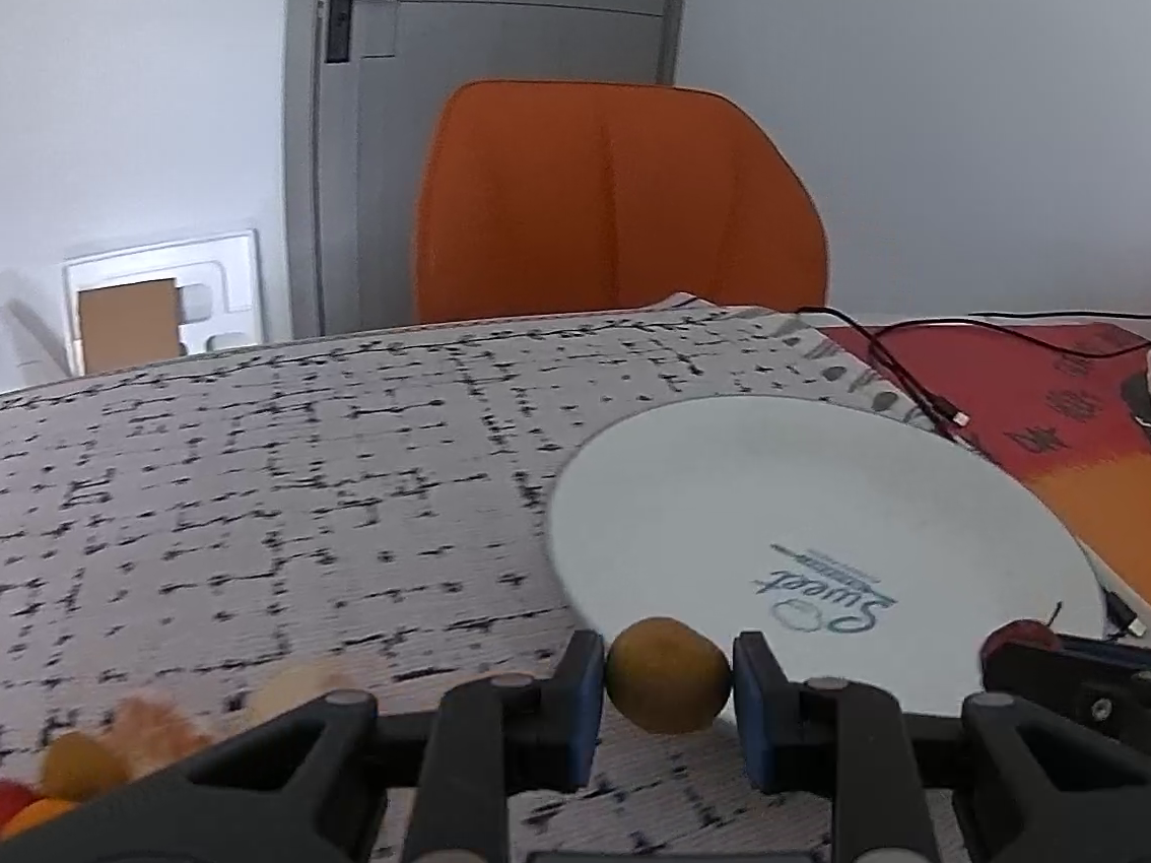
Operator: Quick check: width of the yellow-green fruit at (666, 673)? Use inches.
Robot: 0.9 in
